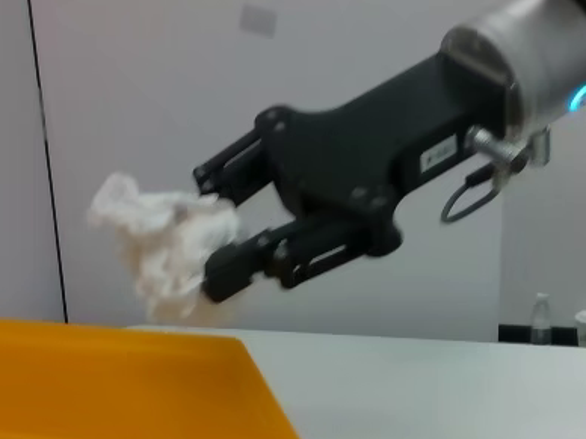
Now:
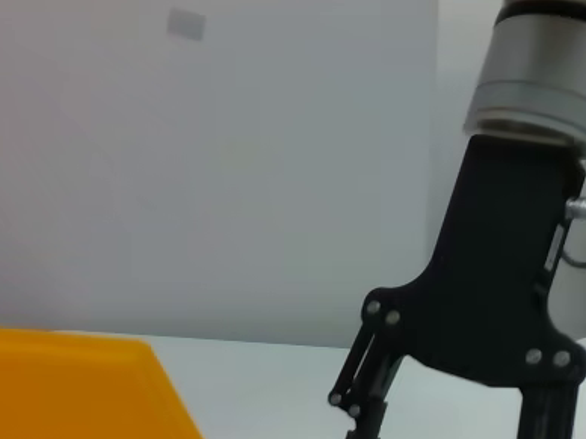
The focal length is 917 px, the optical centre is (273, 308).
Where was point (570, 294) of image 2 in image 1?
out of view
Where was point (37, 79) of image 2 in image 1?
[112, 81]
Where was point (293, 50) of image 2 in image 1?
[364, 43]
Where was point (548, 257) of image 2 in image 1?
moved
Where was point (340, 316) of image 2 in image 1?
[415, 307]
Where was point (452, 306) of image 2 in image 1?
moved
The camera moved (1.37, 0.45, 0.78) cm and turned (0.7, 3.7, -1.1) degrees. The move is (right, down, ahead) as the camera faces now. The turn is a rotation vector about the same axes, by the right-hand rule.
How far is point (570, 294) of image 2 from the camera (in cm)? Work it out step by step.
Same point in image 1: out of view, so can't triangulate
Depth ~ 286.1 cm
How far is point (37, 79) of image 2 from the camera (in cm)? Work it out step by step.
Same point in image 1: (112, 81)
Lens distortion: small
Without the rotation = (112, 81) rotated by (-0.7, -3.7, 1.1) degrees = (55, 86)
Shift in x = 55 - 37 = 18 px
Pixels from centre = 55 - 273 = -218 px
Depth = (focal length * move right - pixels from centre * move ahead) / shift = (917 * 1.37 - (-218) * 0.78) / 18 = (1256.29 - (-170.04)) / 18 = 1426.33 / 18 = 79.2 cm
